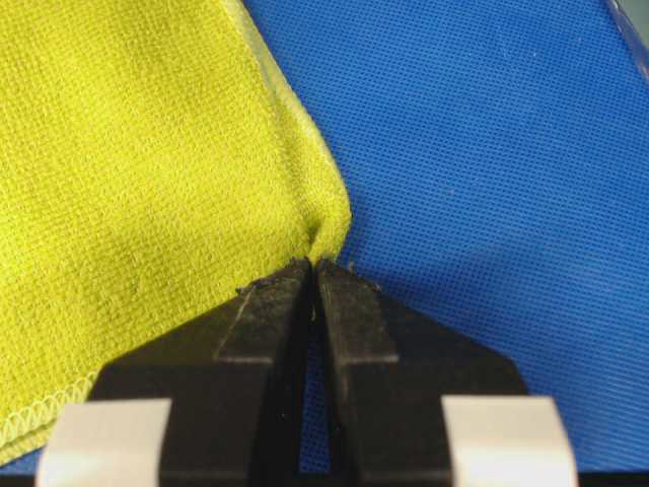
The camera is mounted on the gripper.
Query: The surface at column 114, row 370 is it farther from camera than the surface at column 375, row 98?
[A] Yes [B] No
Result: [B] No
Query: Please report the distance between the lens and the surface at column 551, row 271.
[A] 4.0 inches [B] 11.4 inches [C] 6.7 inches [D] 2.3 inches
Result: [C] 6.7 inches
Query: Measure the straight-line distance from the surface at column 419, row 372 to the surface at column 375, row 98.
[A] 3.1 inches [B] 4.4 inches
Result: [B] 4.4 inches
Query: Distance of the surface at column 236, row 384 from the lens?
[A] 3.3 inches [B] 2.0 inches
Result: [A] 3.3 inches
Query: What's the depth to the surface at column 459, row 115?
[A] 3.7 inches [B] 1.0 inches [C] 7.1 inches [D] 1.9 inches
Result: [C] 7.1 inches
Query: What distance is the surface at column 466, row 218 from the camera at?
[A] 14.4 inches [B] 6.8 inches [C] 30.5 inches [D] 64.4 inches
Result: [B] 6.8 inches
Query: Tell me how far into the scene the surface at column 419, row 372 sits, measured from the camera.
[A] 3.3 inches [B] 2.2 inches
Result: [A] 3.3 inches
